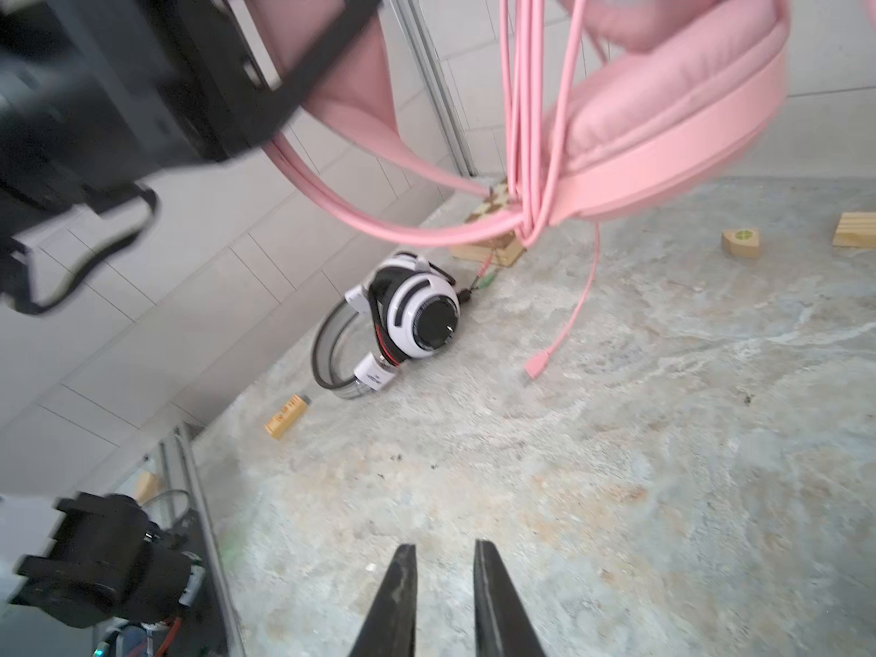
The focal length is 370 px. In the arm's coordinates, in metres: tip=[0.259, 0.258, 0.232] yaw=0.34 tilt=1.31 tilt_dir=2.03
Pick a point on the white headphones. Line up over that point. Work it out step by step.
White headphones: at (414, 312)
Going straight down, the gripper lands: below the picture
Offset right in the picture ≈ -0.091 m
Offset up in the picture ≈ 0.303 m
Picture right, in the arm's axes = (cos(yaw), sin(yaw)) = (cos(0.34), sin(0.34)) = (0.943, 0.333)
Picture up, in the arm's axes = (-sin(yaw), cos(yaw)) = (-0.333, 0.943)
Move = offset right × picture right + offset up × picture up = -0.091 × (0.943, 0.333) + 0.303 × (-0.333, 0.943) = (-0.187, 0.255) m
Target = tip + move = (0.259, 0.258) + (-0.187, 0.255) = (0.072, 0.513) m
Distance to move = √((-0.187)² + 0.255²) = 0.316 m
Lined up before moving (within 0.02 m)? 0.316 ≥ 0.02, so no
